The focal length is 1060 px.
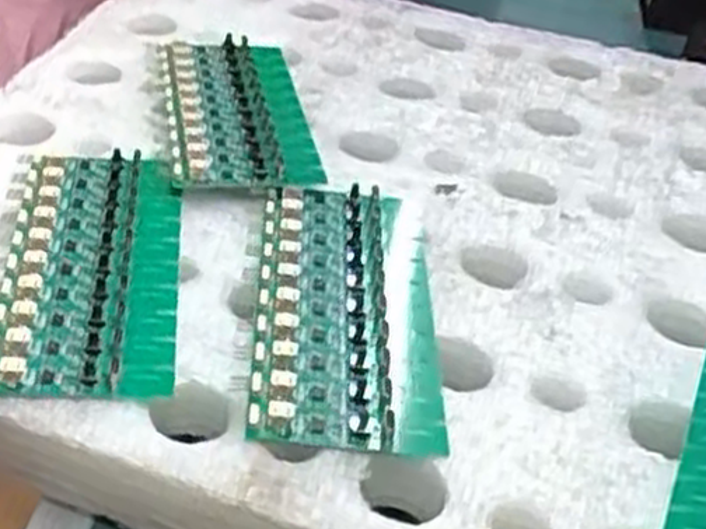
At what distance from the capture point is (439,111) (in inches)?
19.84

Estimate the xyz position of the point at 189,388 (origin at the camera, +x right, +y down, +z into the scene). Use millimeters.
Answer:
(-53, 40, 341)

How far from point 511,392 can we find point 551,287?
0.061 metres

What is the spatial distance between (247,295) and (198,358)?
3.4cm

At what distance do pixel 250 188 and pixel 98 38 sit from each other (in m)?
0.163

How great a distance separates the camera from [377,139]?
483 mm

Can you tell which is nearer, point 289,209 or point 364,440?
point 364,440

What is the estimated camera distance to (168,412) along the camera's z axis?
1.084 feet

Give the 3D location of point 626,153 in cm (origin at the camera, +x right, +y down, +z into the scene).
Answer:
(12.1, -5.0, 49.2)

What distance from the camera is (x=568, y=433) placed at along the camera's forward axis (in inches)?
13.58

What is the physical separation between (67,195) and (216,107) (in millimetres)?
88

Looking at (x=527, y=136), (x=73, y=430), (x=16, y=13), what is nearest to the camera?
(x=73, y=430)

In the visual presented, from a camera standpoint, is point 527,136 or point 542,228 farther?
point 527,136

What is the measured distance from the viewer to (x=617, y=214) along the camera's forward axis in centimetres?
45.2

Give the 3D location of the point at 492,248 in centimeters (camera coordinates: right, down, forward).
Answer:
(5.3, -0.6, 41.9)

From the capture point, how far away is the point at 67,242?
383mm

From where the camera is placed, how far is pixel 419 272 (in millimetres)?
394

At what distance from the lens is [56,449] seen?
0.318 meters

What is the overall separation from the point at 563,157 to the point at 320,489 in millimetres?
230

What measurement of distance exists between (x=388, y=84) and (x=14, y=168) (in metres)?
0.190

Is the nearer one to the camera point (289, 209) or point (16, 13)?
point (289, 209)

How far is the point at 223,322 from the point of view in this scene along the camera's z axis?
36.6 cm

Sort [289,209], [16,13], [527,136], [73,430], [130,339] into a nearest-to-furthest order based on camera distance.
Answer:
[73,430] → [130,339] → [289,209] → [527,136] → [16,13]
